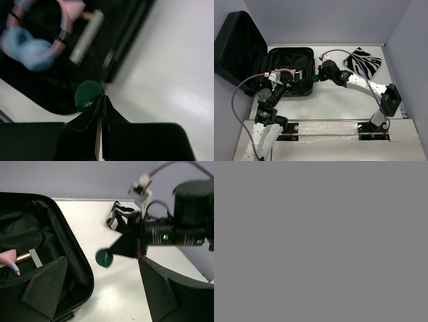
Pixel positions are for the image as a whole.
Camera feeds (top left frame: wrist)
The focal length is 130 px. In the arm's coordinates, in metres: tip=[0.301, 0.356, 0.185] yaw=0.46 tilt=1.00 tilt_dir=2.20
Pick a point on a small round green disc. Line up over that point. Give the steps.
Small round green disc: at (88, 95)
Going straight down, the gripper lands at: (124, 96)
Gap right in the image ≈ -0.018 m
Gap up in the image ≈ 0.004 m
Image right, in the arm's axes = (cos(yaw), sin(yaw)) = (cos(0.46), sin(0.46)) = (0.896, 0.444)
Image up, in the arm's axes = (-sin(yaw), cos(yaw)) = (-0.444, 0.896)
Move = gap right × image right + gap up × image up = -0.018 × (0.896, 0.444) + 0.004 × (-0.444, 0.896) = (-0.018, -0.004) m
Goal = tip + move = (0.301, 0.356) + (-0.018, -0.004) = (0.283, 0.352) m
Distance to move = √((-0.018)² + (-0.004)²) = 0.018 m
Lined up before the move (within 0.02 m)? 0.018 < 0.02, so yes
